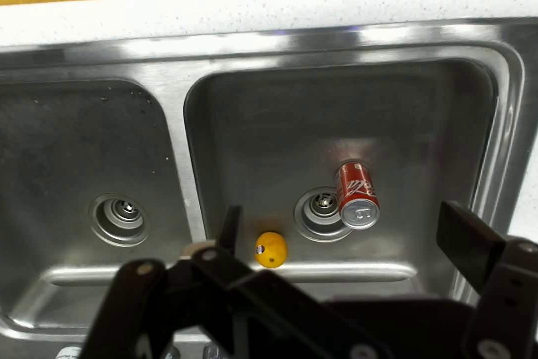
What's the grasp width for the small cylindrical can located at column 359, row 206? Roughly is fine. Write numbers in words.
Two inches.

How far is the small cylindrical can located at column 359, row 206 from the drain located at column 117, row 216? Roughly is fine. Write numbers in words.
Eighteen inches.

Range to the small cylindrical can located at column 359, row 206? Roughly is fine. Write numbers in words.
Twenty inches.

